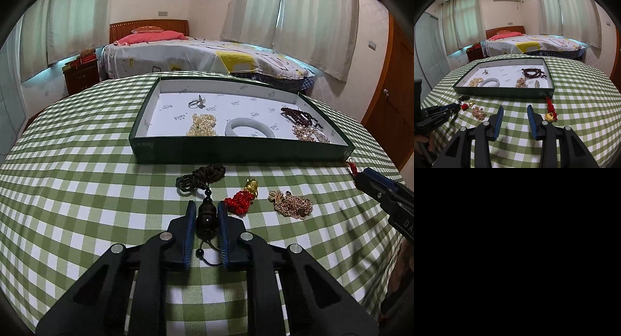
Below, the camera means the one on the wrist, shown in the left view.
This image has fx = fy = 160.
the spot at (231,199) depth - 135 millimetres.
further back: the gold charm at (239,201) or the green tray at (233,153) - The green tray.
lens-to-dark bead pendant at (206,219) distance - 110 millimetres.
the spot at (269,252) camera range - 63 millimetres.
